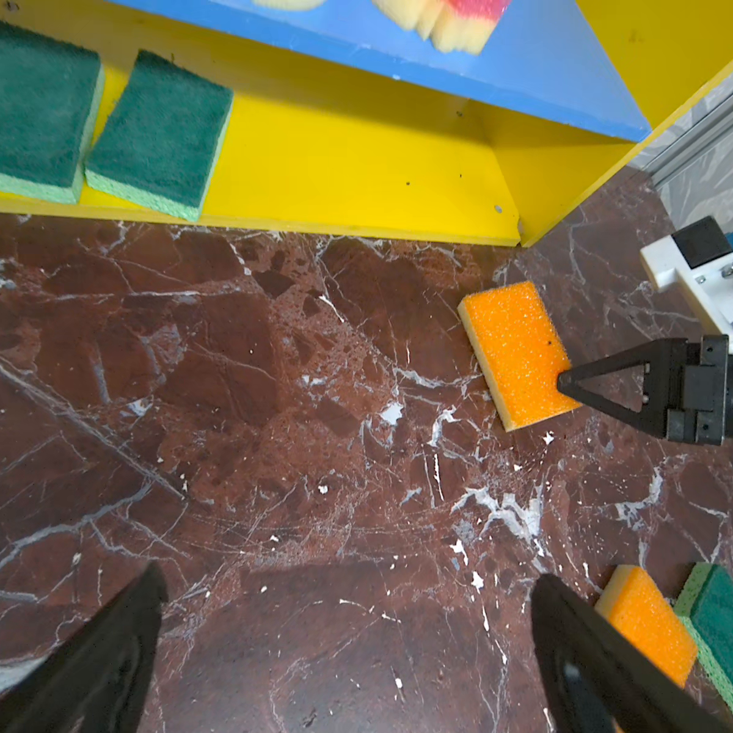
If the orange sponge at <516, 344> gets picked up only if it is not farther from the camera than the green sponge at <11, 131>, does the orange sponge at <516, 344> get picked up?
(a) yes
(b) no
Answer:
b
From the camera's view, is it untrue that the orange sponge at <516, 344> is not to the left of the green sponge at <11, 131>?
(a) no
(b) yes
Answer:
a
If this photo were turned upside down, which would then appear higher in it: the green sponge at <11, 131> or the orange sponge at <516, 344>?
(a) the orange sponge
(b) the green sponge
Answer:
a
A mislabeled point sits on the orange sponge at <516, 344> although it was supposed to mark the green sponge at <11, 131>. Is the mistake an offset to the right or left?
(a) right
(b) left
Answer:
a
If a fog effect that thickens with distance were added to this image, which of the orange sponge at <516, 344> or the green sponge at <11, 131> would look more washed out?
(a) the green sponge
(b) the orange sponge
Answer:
b
